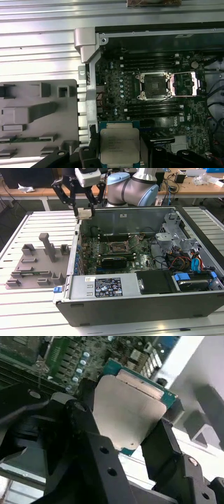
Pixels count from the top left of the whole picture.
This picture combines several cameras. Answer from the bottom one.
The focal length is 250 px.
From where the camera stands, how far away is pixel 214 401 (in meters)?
0.359

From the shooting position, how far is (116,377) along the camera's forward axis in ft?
0.452

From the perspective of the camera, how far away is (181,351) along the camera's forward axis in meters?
0.199

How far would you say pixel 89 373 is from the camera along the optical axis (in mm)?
370

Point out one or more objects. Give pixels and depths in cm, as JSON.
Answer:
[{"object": "cpu", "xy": [127, 415], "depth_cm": 15.0}]

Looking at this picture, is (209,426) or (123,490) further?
(209,426)

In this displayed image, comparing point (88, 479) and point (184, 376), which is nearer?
point (88, 479)

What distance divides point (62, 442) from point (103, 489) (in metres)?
0.041

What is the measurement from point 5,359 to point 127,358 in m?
0.178

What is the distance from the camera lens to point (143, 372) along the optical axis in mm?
317

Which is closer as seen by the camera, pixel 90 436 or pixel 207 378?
pixel 90 436

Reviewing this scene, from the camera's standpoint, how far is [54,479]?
3.91 inches

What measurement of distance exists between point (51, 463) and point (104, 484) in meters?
0.041

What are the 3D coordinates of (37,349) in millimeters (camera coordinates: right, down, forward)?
(-105, -99, 351)

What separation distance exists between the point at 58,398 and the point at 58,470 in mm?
40

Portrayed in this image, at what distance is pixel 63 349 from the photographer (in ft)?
1.156

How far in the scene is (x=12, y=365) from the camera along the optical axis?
0.363 metres

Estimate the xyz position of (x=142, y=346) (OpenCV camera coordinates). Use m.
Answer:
(0.042, -0.101, 0.342)
